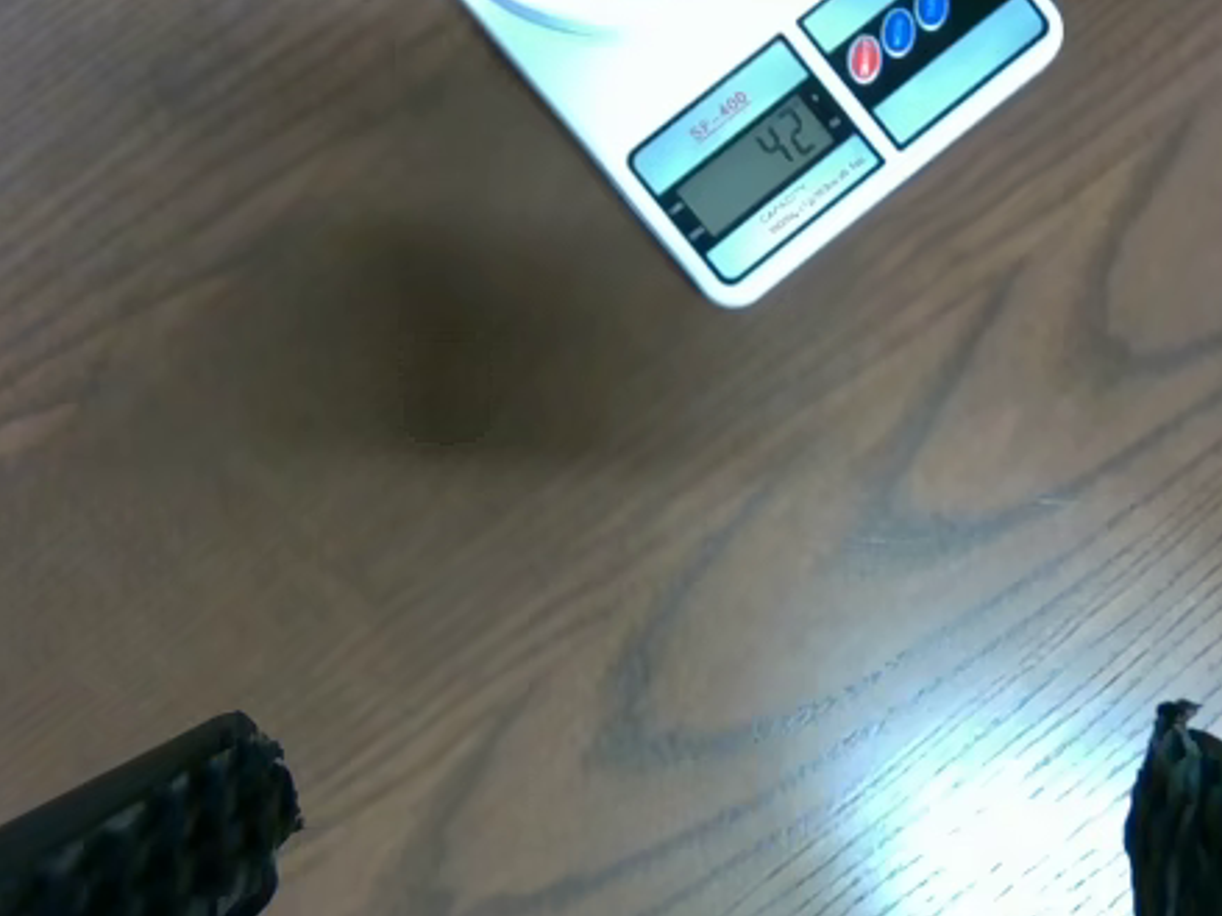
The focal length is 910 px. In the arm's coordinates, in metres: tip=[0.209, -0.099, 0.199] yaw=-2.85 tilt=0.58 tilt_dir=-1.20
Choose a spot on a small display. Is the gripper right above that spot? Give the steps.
Small display: pixel (783, 140)
Spot straight below the gripper: (741, 636)
Offset right in the image ≈ 0.012 m
Offset up in the image ≈ 0.163 m
Image right, in the arm's axes = (cos(yaw), sin(yaw)) = (cos(-2.85), sin(-2.85)) = (-0.958, -0.287)
Image up, in the arm's axes = (-sin(yaw), cos(yaw)) = (0.287, -0.958)
Move = offset right × image right + offset up × image up = 0.012 × (-0.958, -0.287) + 0.163 × (0.287, -0.958) = (0.035, -0.160) m
Goal = tip + move = (0.209, -0.099) + (0.035, -0.160) = (0.244, -0.259) m
Length of the move = √(0.035² + (-0.160)²) = 0.164 m
Lined up (within 0.02 m)? 0.164 ≥ 0.02, so no
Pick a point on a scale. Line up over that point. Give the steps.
Scale: pixel (758, 82)
Spot straight below the gripper: (741, 636)
Offset right in the image ≈ 0.004 m
Offset up in the image ≈ 0.181 m
Image right, in the arm's axes = (cos(yaw), sin(yaw)) = (cos(-2.85), sin(-2.85)) = (-0.958, -0.287)
Image up, in the arm's axes = (-sin(yaw), cos(yaw)) = (0.287, -0.958)
Move = offset right × image right + offset up × image up = 0.004 × (-0.958, -0.287) + 0.181 × (0.287, -0.958) = (0.048, -0.175) m
Goal = tip + move = (0.209, -0.099) + (0.048, -0.175) = (0.257, -0.274) m
Length of the move = √(0.048² + (-0.175)²) = 0.181 m
Lined up already (within 0.02 m)? 0.181 ≥ 0.02, so no
